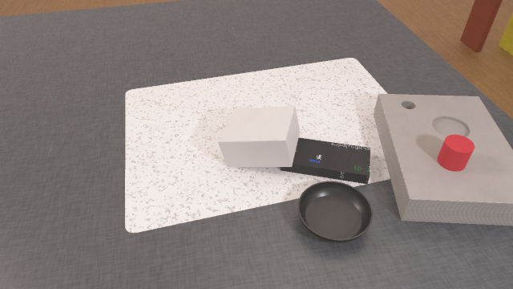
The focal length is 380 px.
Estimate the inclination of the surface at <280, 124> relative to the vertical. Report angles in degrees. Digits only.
78
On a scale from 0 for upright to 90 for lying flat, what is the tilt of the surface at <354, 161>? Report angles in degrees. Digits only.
90
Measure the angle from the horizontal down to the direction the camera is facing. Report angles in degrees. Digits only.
42
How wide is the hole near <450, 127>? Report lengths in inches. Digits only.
1.7
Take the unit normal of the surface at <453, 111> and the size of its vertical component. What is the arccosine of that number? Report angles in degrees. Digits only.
0
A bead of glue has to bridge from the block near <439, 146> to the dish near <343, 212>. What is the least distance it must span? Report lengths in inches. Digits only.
1.3
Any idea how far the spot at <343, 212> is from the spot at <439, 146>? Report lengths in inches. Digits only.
5.5
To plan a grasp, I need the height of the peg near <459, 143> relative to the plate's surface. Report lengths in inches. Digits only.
1.1
